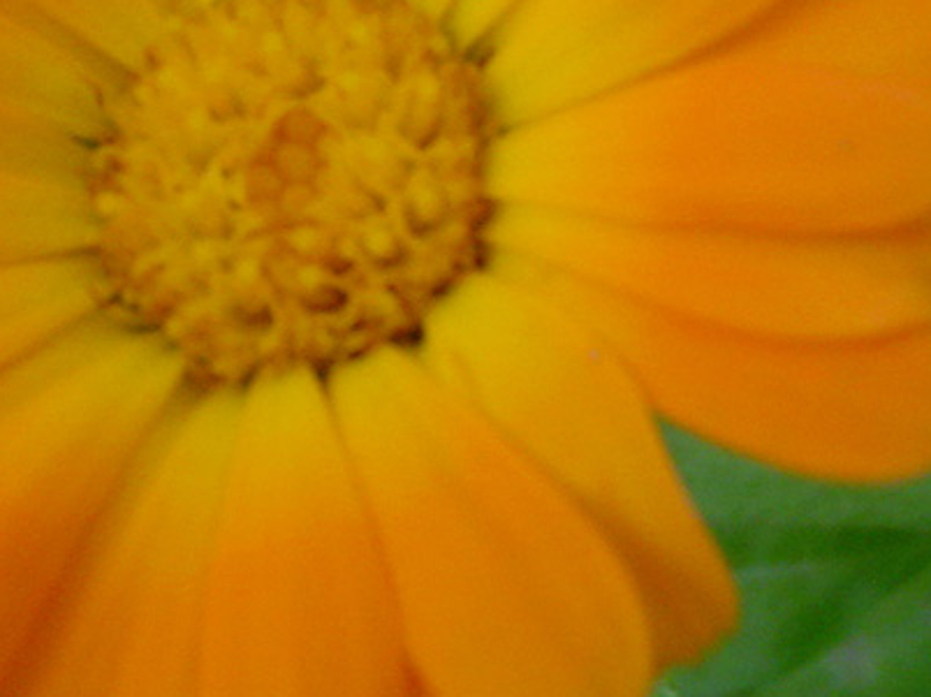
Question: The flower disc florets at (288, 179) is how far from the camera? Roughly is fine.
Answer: 0.11 m

